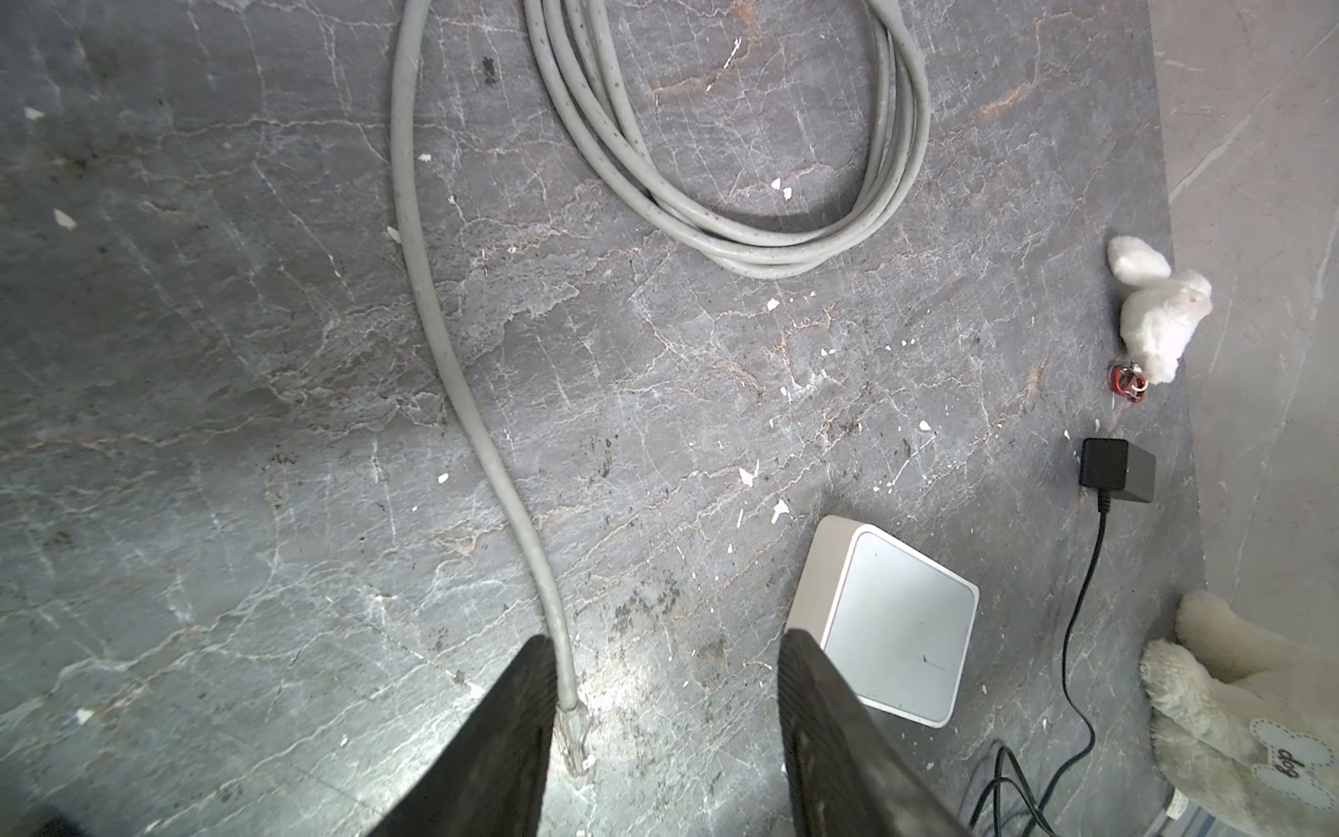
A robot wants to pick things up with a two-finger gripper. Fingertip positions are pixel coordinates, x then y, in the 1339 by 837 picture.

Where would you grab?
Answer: [[849, 714], [901, 527]]

